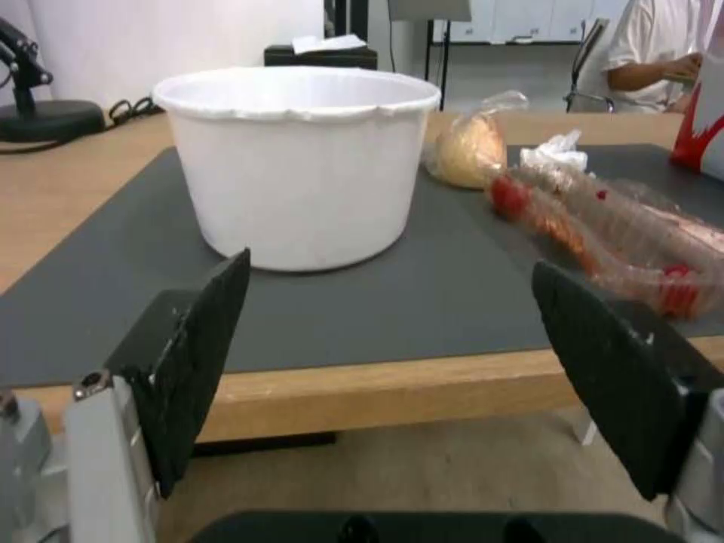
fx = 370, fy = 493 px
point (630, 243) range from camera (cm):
30.1
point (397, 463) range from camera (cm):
108.9
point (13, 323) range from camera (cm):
23.0
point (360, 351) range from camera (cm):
22.0
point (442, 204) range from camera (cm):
39.3
